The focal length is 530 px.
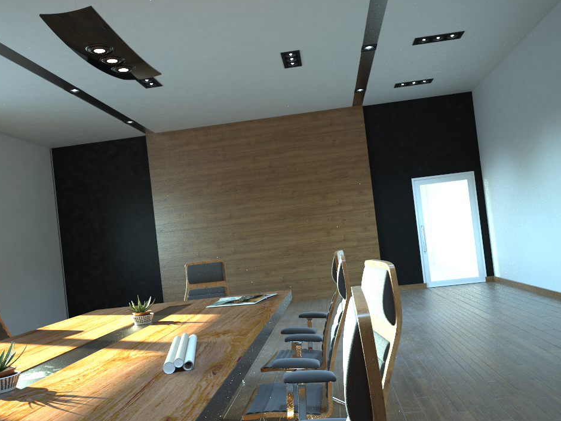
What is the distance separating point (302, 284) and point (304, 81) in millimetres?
4025

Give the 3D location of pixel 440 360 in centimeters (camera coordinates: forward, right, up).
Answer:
(475, 144, -135)

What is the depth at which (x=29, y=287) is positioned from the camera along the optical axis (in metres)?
9.77

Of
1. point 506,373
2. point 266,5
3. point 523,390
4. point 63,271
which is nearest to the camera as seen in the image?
point 523,390

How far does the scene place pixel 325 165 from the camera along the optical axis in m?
10.5

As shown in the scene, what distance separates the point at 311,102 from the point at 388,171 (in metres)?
2.08

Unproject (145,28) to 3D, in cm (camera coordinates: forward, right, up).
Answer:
(587, -148, 199)

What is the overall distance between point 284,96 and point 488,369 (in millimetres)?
6180

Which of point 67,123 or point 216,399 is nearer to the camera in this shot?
point 216,399

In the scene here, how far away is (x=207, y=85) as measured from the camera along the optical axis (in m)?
8.16

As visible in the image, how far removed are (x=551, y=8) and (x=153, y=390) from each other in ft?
22.7

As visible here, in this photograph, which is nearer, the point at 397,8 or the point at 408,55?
the point at 397,8

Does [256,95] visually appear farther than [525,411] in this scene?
Yes

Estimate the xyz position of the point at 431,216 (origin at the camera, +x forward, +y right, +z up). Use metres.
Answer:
(10.41, 2.96, -0.11)

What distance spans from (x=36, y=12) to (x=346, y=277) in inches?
174

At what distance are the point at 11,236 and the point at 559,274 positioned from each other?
891cm

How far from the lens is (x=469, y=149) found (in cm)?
1038

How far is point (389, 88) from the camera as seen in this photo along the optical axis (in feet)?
31.3

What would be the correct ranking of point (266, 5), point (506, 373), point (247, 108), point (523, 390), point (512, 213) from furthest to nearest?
1. point (247, 108)
2. point (512, 213)
3. point (266, 5)
4. point (506, 373)
5. point (523, 390)

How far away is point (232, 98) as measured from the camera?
9.00 metres

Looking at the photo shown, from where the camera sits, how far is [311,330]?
3241mm

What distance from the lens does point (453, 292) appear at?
926 centimetres

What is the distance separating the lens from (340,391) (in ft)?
13.5
